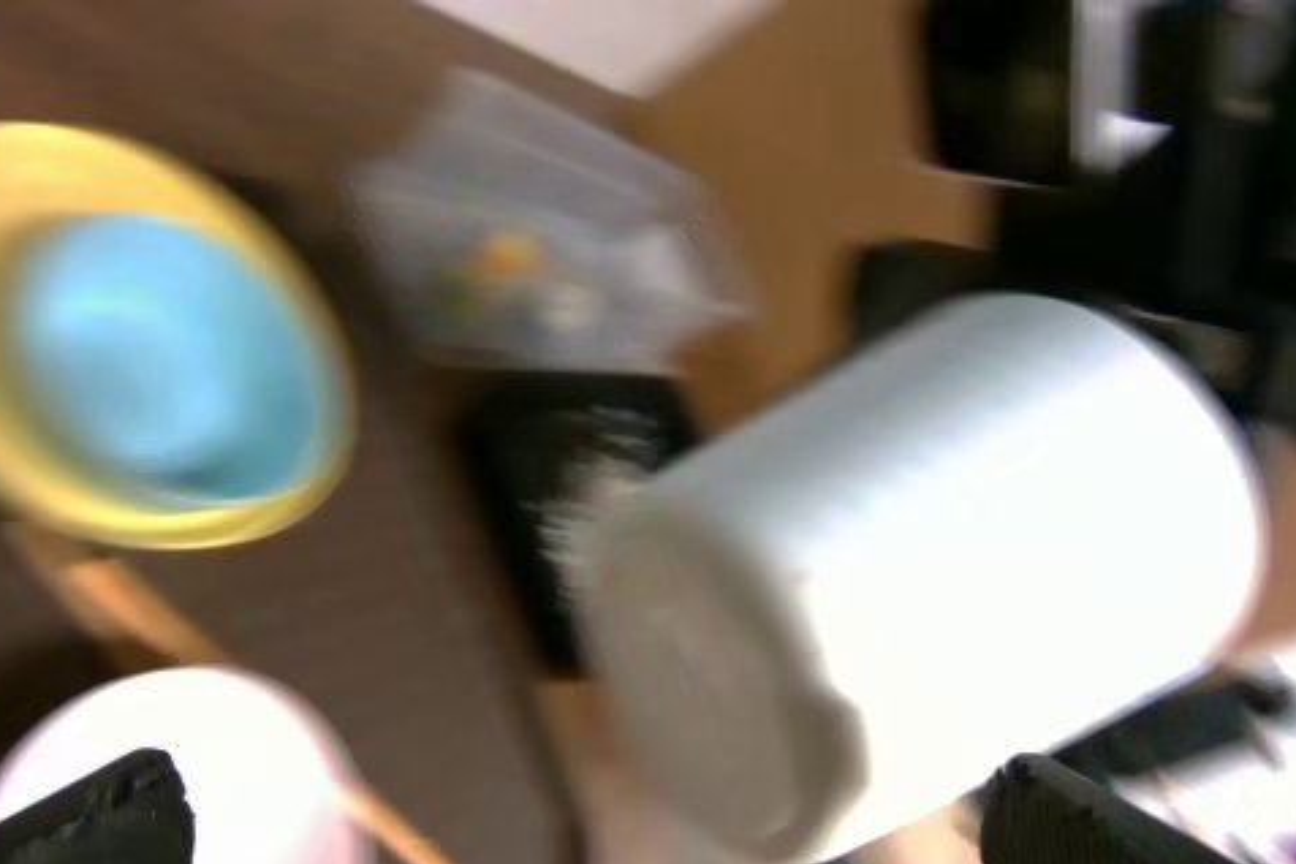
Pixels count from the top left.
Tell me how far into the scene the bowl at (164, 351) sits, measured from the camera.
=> 366 mm
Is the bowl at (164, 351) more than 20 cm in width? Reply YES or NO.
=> NO
